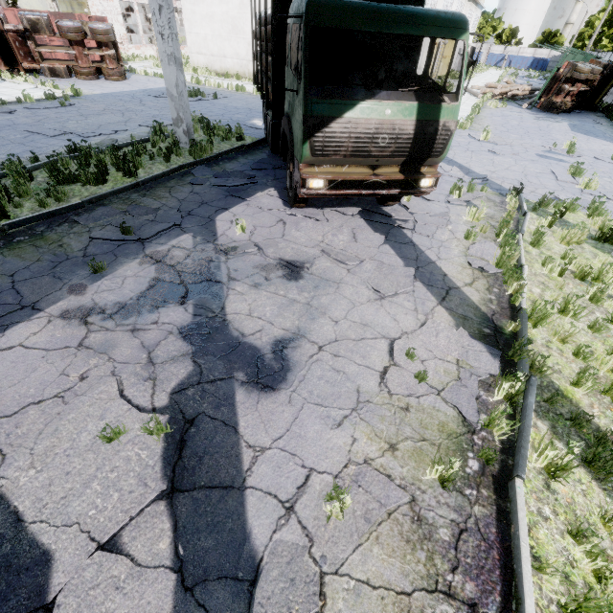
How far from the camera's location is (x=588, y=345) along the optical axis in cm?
426

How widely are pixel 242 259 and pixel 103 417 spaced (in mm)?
3404

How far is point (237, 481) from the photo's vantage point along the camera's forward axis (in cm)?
297

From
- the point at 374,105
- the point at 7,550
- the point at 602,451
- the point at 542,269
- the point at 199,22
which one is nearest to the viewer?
the point at 7,550

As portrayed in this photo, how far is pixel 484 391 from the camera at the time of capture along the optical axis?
3939mm

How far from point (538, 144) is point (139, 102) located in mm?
19831

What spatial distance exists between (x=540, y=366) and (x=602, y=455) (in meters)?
1.11

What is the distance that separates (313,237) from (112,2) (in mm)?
38335

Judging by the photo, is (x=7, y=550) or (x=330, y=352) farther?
(x=330, y=352)

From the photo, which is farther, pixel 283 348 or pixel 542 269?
pixel 542 269

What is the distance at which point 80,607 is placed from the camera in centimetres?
222

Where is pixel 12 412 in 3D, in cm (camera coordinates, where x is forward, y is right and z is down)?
(334, -320, 115)

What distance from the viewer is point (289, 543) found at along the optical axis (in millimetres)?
2639

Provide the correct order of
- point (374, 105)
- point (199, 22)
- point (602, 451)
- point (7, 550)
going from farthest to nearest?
1. point (199, 22)
2. point (374, 105)
3. point (602, 451)
4. point (7, 550)

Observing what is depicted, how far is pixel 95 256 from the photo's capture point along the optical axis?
5.57 meters

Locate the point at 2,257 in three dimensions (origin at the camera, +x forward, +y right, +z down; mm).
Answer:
(5371, -5329, -864)

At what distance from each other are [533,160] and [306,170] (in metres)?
11.8

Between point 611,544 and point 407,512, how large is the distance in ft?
6.06

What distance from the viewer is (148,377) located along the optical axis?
148 inches

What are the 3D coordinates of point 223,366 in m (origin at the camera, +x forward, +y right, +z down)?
(3.96, -1.07, 0.77)

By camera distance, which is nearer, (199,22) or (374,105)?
(374,105)

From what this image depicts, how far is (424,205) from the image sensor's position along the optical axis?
8.23 metres

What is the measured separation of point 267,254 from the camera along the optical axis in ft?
19.1
